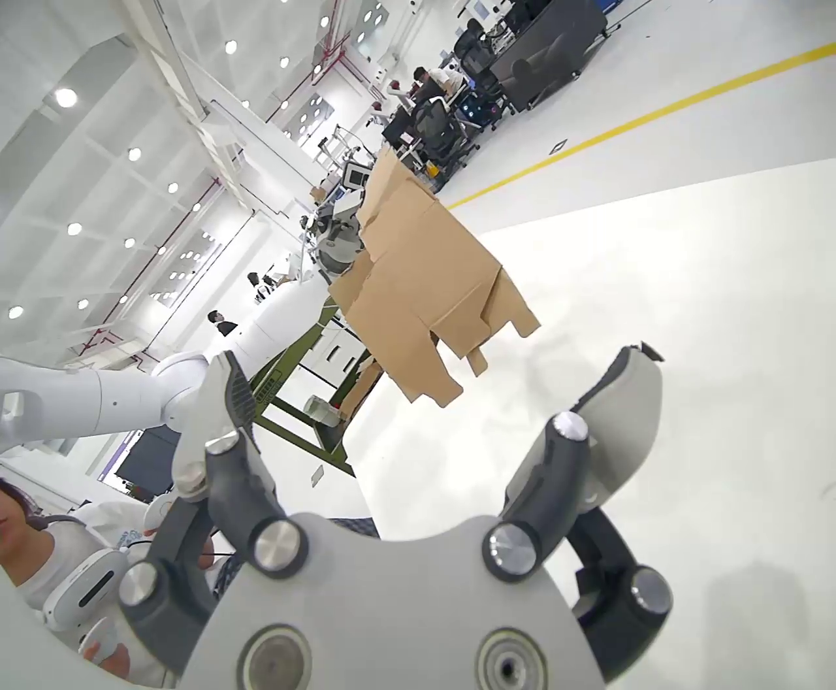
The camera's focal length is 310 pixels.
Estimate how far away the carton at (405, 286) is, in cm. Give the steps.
Actual size ~ 14.3 cm
Edges: (354, 330), (469, 233)
Size in pixels = sqrt((469 - 354)**2 + (330 - 233)**2) = 150 px
Depth = focal length * actual size / size in pixels = 310 * 14.3 / 150 = 29.6 cm
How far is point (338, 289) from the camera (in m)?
0.341
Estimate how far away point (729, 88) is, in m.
1.203
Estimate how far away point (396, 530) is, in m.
0.422
